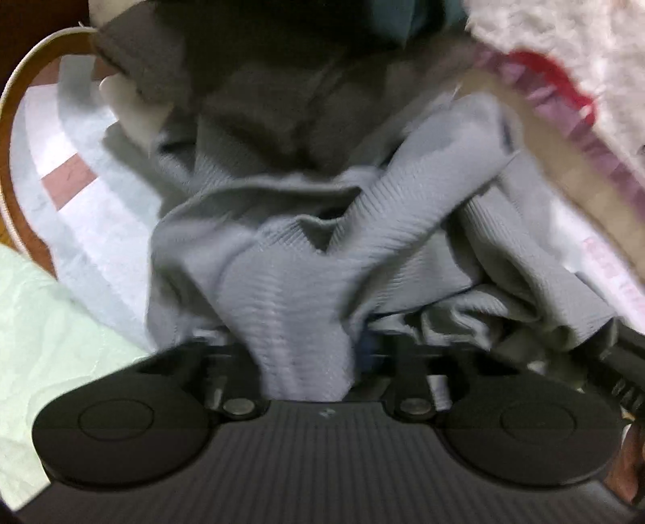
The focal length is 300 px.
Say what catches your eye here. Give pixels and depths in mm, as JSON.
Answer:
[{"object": "bunched grey ribbed garment", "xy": [306, 282], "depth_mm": 113}]

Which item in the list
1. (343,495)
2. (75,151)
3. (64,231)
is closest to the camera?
(343,495)

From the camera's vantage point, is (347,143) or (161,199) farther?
(161,199)

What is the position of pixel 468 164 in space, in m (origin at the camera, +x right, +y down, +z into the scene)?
(0.071, -0.045, 0.133)

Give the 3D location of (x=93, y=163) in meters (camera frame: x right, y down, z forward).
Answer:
(-0.227, -0.091, 0.223)

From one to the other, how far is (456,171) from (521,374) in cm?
9.7

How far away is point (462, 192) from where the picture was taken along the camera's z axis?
0.130 meters

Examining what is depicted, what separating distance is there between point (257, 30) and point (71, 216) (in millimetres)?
213

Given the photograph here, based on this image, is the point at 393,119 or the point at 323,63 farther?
the point at 393,119

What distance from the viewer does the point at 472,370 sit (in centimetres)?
7.4

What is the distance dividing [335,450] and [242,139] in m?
0.140

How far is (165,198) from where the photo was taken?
0.732 feet

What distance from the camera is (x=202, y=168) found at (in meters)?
0.158

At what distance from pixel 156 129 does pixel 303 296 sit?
164 mm

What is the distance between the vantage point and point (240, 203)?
0.136m

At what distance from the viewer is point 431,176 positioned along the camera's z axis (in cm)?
12.8

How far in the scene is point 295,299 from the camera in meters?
0.109

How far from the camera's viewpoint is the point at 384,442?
52mm
